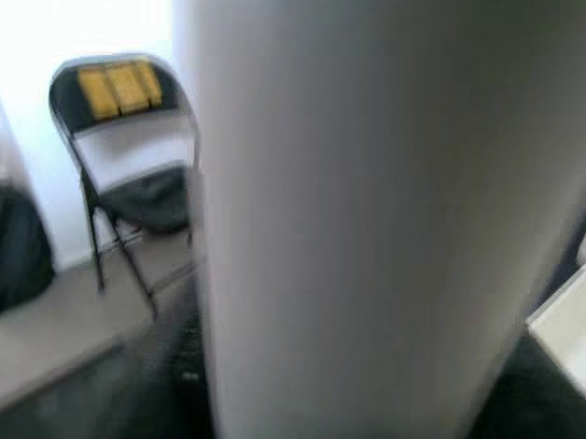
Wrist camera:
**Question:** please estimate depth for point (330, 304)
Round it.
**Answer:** 2 in.

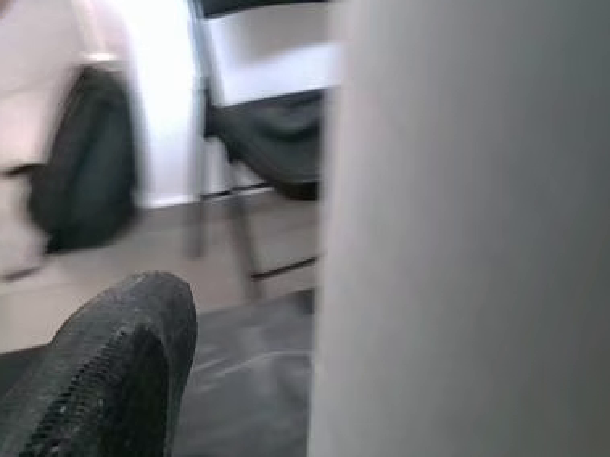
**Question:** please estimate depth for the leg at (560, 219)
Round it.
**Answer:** 2 in.

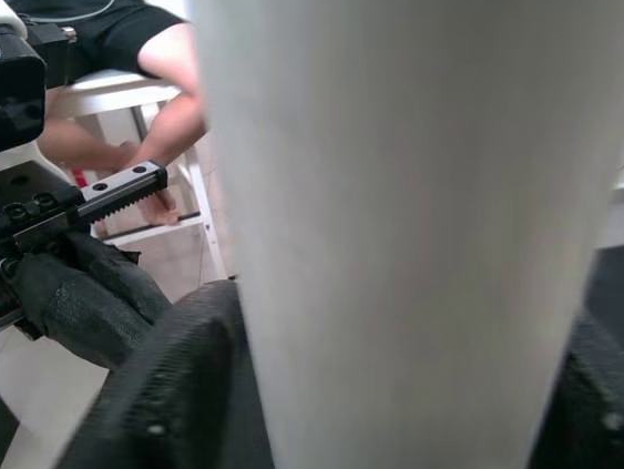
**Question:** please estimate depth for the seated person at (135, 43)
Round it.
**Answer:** 36 in.

